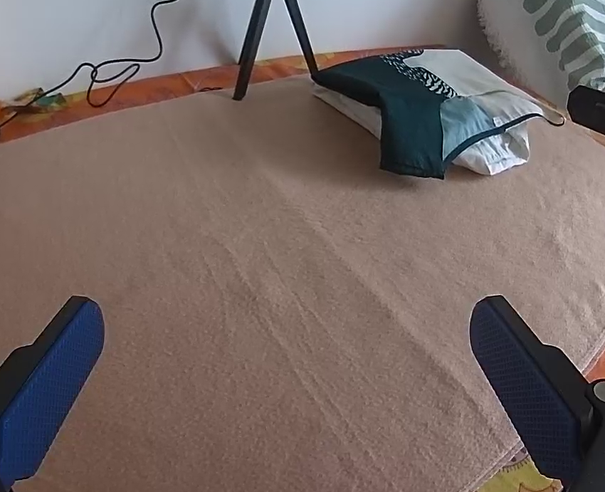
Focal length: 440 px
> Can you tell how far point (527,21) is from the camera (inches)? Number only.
27.1
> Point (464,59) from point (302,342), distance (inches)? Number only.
19.4
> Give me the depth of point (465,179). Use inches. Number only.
17.5
